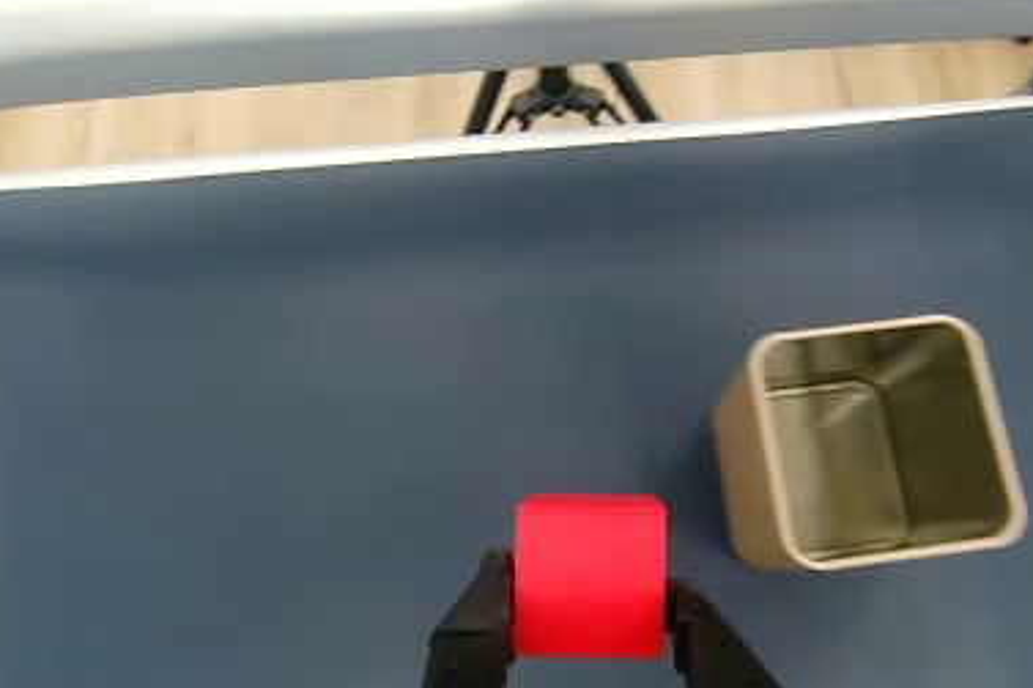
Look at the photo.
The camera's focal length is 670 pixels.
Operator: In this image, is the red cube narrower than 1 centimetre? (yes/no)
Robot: No
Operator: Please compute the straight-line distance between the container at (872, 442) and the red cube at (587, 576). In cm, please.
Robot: The Euclidean distance from the container to the red cube measures 19.0 centimetres.
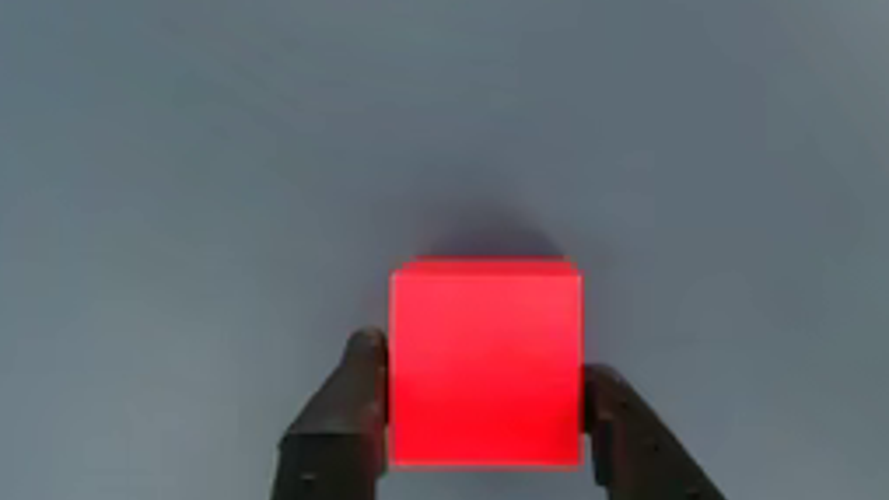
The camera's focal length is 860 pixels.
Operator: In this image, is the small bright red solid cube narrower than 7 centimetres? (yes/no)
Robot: Yes
